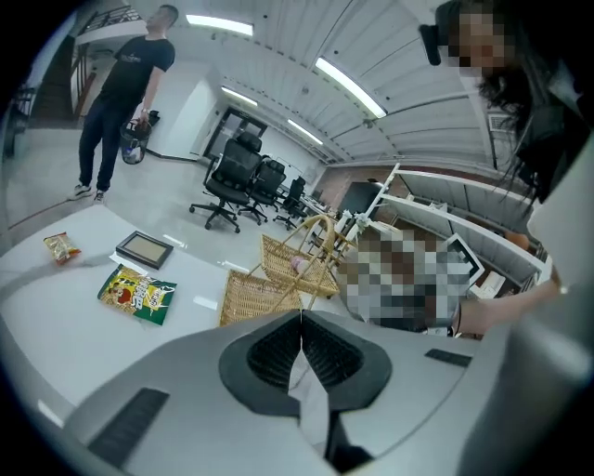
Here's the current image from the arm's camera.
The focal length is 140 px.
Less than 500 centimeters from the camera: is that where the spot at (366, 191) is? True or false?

true

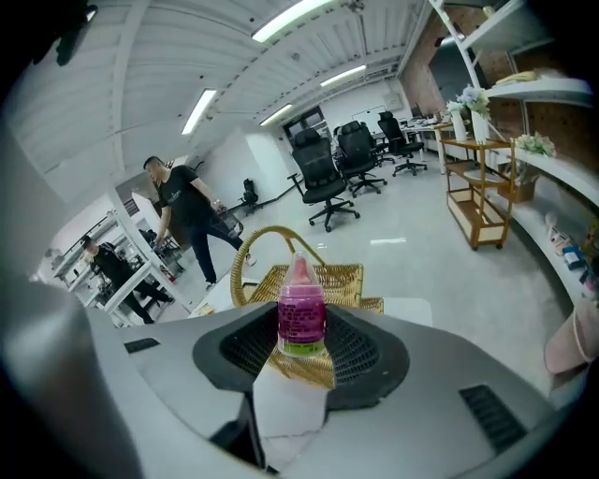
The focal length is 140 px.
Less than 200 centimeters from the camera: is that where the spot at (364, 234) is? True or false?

true

